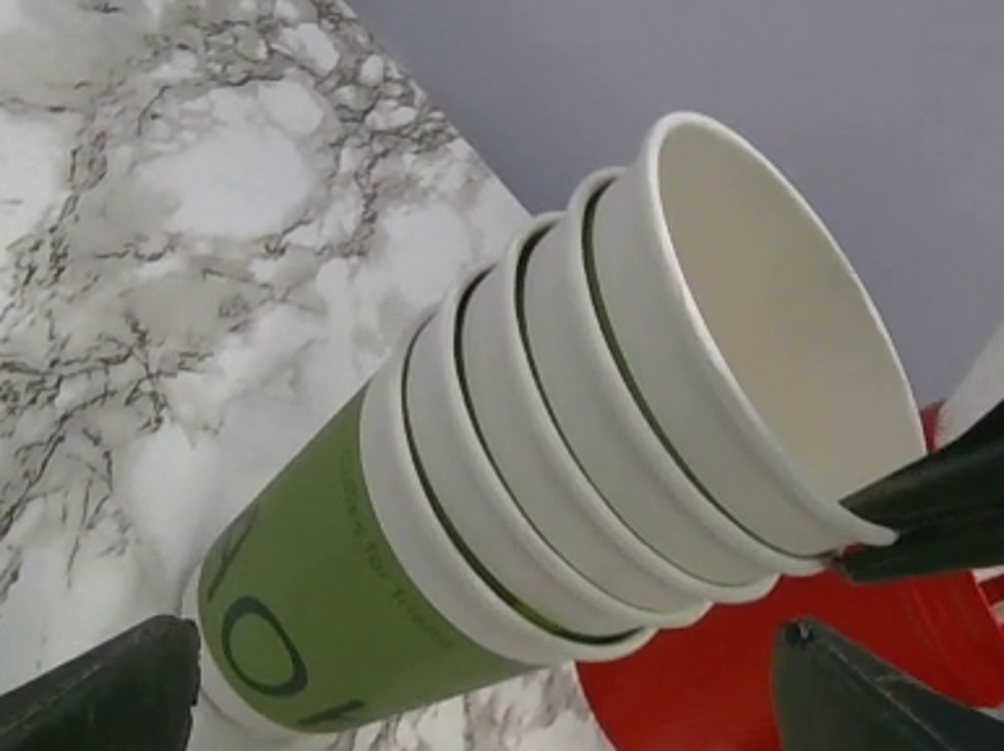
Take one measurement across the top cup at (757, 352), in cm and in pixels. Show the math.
Actual span ≈ 7.6 cm
Edges: (642, 148), (864, 541)
Span in the image = √((864 - 642)² + (541 - 148)²) = 451 px
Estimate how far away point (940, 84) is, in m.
0.48
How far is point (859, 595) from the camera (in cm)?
33.2
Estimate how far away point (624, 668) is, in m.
0.39
